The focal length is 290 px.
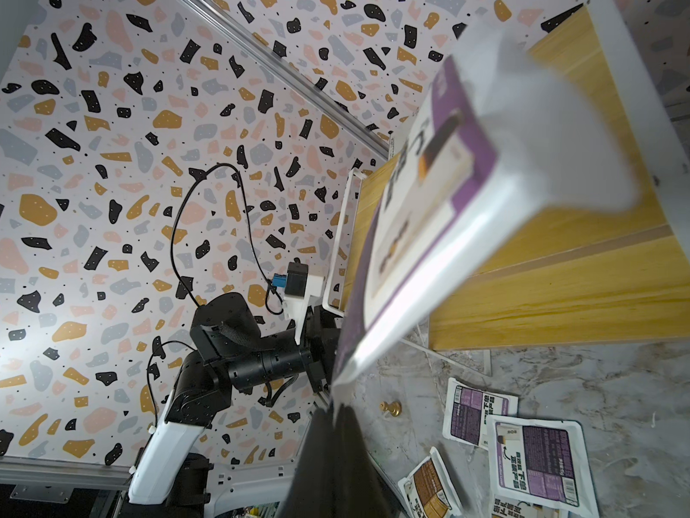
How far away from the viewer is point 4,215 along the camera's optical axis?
0.565 m

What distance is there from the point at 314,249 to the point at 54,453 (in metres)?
0.746

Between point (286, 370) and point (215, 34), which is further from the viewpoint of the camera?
point (215, 34)

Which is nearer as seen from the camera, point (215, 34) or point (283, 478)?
point (283, 478)

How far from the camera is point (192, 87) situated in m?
0.680

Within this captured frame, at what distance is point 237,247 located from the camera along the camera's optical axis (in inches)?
30.41

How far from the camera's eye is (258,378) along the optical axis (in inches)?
16.05

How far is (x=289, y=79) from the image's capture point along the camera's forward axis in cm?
75.9

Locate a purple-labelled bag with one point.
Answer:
[429, 216]

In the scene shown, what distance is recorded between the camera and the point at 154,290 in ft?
2.285

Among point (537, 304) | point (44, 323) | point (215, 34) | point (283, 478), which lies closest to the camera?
point (537, 304)

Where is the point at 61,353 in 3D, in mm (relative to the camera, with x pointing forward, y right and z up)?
(622, -632, -195)

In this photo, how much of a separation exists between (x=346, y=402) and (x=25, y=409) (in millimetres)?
895

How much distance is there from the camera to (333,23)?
57.8 cm

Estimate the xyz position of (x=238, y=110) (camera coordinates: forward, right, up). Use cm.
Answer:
(73.1, -27.5, 35.5)

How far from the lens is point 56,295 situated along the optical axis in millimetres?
612

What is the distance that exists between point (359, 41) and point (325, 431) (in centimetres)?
69.2

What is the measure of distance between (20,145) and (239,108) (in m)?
0.448
